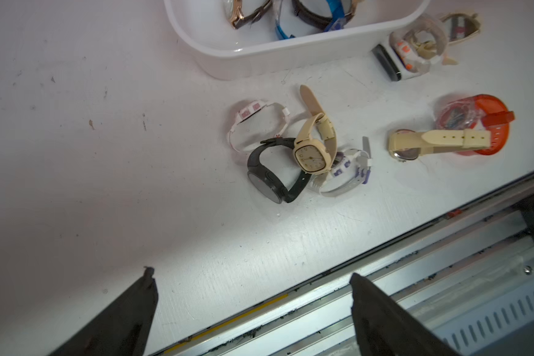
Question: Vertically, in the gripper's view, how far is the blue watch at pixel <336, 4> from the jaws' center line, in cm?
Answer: The blue watch at pixel <336, 4> is 14.0cm up.

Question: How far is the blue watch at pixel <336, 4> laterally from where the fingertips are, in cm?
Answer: Roughly 9.3cm to the right.

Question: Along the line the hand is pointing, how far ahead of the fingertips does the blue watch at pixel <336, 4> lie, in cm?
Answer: Roughly 21.1cm.

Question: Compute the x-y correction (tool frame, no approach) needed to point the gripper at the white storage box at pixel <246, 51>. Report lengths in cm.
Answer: About 0.3cm to the left and 9.5cm up.

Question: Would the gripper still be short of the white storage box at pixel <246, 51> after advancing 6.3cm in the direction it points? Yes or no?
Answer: yes

